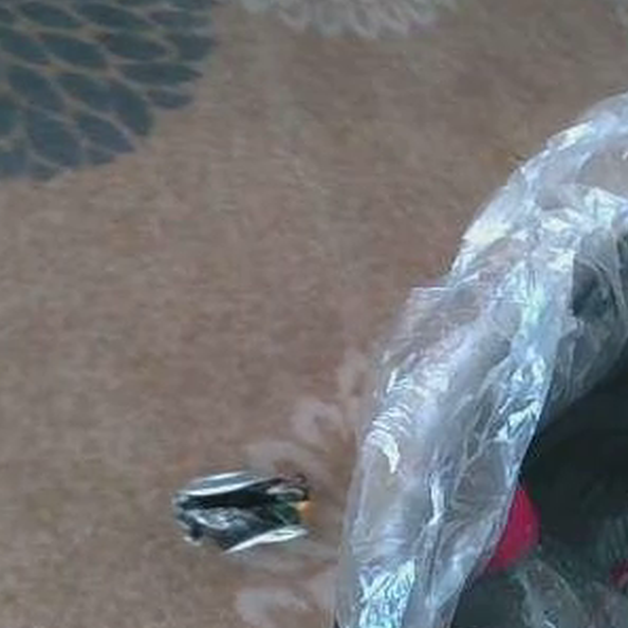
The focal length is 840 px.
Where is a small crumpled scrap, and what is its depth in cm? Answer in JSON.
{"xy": [237, 512], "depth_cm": 46.6}
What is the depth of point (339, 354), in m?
0.59
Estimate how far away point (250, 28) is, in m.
0.70
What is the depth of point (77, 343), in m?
0.55
